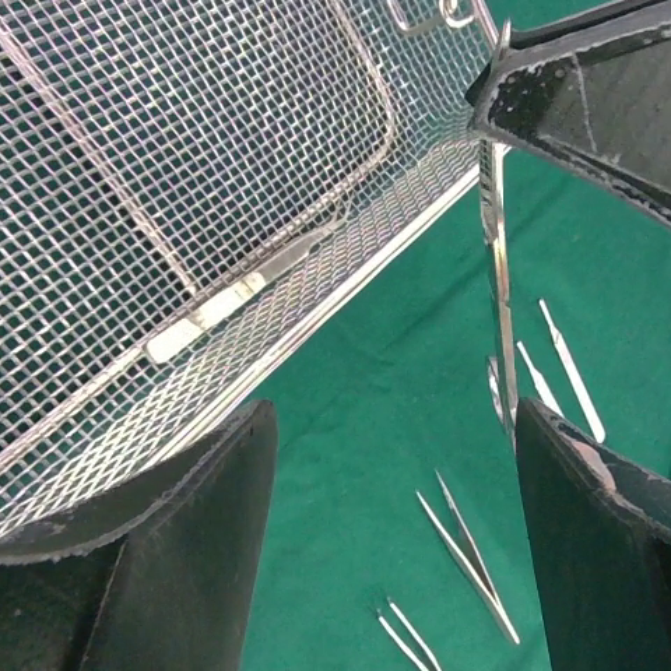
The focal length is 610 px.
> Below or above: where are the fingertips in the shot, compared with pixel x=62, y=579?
above
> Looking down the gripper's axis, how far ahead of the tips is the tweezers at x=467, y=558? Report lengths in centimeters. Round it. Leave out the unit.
4
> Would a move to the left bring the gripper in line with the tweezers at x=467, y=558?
no
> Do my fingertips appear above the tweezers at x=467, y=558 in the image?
yes
